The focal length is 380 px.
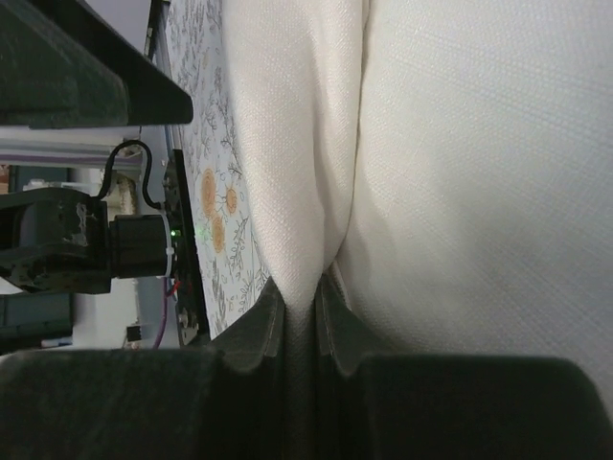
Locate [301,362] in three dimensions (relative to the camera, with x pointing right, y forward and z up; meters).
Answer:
(-0.002, 0.104, -0.036)

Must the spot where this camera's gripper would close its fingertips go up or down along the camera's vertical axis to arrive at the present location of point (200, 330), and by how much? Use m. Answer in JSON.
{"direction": "down", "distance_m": 0.066}

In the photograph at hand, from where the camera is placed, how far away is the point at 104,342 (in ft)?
6.889

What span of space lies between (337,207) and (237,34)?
0.073 meters

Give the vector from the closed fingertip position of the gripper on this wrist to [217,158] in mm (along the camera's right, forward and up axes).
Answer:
(-65, 132, 76)

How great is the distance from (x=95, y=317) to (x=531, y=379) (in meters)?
2.454

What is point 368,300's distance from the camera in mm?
136

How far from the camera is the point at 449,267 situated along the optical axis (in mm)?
105

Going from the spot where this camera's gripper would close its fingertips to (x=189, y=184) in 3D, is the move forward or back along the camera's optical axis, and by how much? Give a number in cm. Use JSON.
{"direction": "forward", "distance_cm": 21.1}

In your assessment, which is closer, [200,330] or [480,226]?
[480,226]

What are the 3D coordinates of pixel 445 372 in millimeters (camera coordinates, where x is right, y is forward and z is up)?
(12, 33, -12)

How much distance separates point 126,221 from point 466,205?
333mm

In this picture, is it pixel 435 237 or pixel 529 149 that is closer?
pixel 529 149

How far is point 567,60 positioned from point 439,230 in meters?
0.049

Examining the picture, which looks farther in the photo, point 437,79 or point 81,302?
point 81,302

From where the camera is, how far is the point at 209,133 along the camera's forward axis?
0.299 meters

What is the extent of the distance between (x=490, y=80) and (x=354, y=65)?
51 mm

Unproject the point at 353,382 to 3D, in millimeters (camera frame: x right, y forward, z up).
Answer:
(5, 39, -15)

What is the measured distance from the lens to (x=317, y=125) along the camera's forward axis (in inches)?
5.43

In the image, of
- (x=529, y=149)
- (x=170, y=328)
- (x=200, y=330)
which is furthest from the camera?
(x=170, y=328)

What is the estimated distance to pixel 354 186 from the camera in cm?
13.9

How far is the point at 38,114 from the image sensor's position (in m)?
0.104

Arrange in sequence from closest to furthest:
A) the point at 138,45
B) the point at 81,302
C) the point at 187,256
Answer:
1. the point at 187,256
2. the point at 138,45
3. the point at 81,302

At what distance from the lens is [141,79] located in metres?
0.162

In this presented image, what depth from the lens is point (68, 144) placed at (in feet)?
2.232

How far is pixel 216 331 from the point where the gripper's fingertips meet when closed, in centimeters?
17.2
